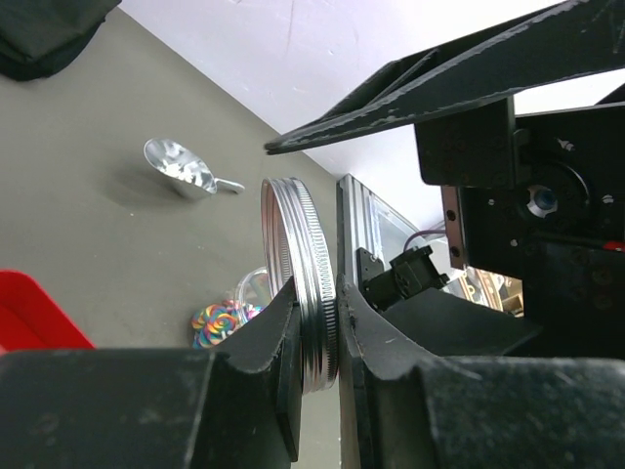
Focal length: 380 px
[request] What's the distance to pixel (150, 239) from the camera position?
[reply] 16.5 inches.
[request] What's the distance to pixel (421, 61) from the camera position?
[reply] 6.0 inches.
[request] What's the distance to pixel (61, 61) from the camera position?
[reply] 16.8 inches.
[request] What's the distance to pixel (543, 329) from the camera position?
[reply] 6.0 inches.
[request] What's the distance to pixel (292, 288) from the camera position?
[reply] 5.0 inches.
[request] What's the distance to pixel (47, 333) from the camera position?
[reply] 11.3 inches.
